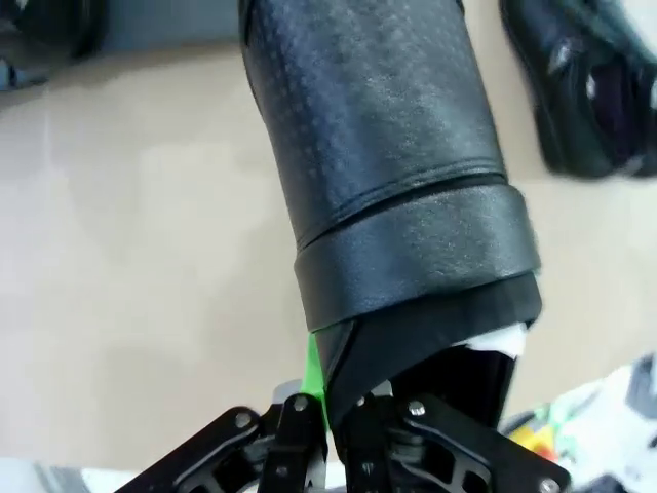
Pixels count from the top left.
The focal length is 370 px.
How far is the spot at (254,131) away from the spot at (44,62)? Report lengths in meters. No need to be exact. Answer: About 0.17 m.
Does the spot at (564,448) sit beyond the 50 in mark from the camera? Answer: Nope.
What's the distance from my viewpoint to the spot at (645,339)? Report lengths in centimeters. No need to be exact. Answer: About 42 cm.
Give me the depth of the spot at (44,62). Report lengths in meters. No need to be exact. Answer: About 0.16 m.
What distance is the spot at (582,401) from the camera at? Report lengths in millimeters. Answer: About 558 mm.
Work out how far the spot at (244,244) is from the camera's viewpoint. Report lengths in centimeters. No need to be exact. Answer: About 30 cm.
